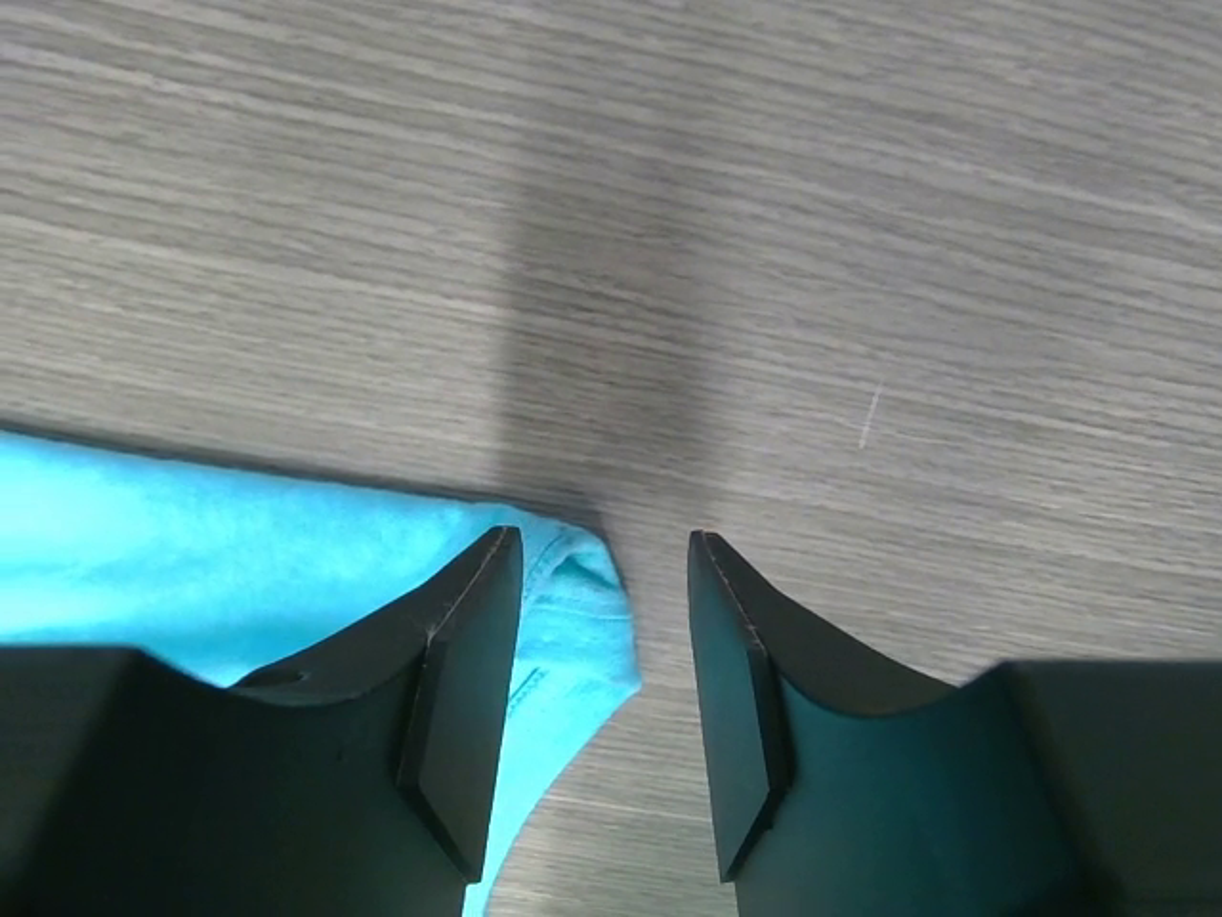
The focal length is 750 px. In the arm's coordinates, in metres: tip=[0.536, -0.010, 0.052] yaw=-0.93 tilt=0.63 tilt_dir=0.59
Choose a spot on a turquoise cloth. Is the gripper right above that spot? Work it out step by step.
Turquoise cloth: pixel (222, 572)
Going straight down, the gripper lands at: (597, 501)
Offset right in the image ≈ -0.085 m
Offset up in the image ≈ -0.014 m
Image right, in the arm's axes = (cos(yaw), sin(yaw)) = (cos(-0.93), sin(-0.93)) = (0.598, -0.802)
Image up, in the arm's axes = (-sin(yaw), cos(yaw)) = (0.802, 0.598)
Move = offset right · image right + offset up · image up = -0.085 · (0.598, -0.802) + (-0.014) · (0.802, 0.598) = (-0.062, 0.060) m
Target = tip + move = (0.536, -0.010) + (-0.062, 0.060) = (0.474, 0.050) m
Length of the move = √((-0.062)² + 0.060²) = 0.086 m
Lined up (within 0.02 m)? 0.086 ≥ 0.02, so no
